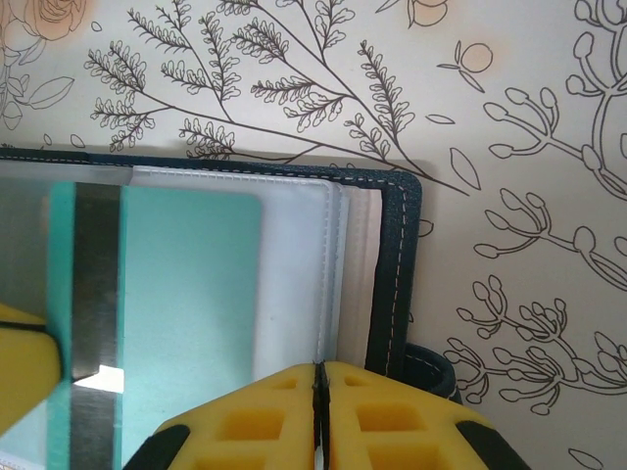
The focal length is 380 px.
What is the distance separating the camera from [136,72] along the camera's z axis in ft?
0.382

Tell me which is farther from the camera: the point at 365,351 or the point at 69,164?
the point at 69,164

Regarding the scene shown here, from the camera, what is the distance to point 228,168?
0.104m

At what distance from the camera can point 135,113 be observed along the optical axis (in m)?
0.117

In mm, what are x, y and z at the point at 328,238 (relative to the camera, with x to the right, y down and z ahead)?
(3, 1, 91)

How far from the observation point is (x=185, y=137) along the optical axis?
4.39 inches

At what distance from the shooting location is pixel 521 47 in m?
0.085

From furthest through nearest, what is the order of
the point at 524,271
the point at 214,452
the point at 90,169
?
the point at 90,169
the point at 524,271
the point at 214,452

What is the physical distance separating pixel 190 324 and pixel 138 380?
2.2 centimetres

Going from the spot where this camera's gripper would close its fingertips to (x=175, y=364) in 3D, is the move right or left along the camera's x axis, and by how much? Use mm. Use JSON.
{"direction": "left", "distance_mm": 37}

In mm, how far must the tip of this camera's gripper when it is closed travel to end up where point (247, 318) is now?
24

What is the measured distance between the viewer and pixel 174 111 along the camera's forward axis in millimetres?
112

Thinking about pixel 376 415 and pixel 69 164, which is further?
pixel 69 164

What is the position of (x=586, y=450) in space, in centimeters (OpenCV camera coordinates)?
(5.9, 4.7, 8.3)

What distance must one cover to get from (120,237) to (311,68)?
0.066 m

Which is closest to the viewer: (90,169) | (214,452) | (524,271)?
(214,452)

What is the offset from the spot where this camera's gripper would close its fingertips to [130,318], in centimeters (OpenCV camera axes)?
(-4.9, -1.4, 0.5)

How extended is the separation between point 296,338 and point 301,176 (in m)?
0.040

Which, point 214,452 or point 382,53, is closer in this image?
point 214,452

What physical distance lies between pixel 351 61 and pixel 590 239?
6.9 cm

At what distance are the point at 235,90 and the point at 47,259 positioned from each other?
7.1cm

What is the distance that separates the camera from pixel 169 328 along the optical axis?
0.097 m

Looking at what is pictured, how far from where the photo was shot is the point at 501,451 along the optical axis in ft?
0.178

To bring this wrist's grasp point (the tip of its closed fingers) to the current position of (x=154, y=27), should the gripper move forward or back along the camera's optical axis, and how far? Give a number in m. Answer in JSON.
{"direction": "forward", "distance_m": 0.021}

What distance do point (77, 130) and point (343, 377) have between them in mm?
114

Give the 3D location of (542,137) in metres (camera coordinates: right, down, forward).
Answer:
(0.050, -0.022, 0.084)

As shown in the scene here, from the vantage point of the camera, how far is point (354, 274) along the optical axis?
0.302ft
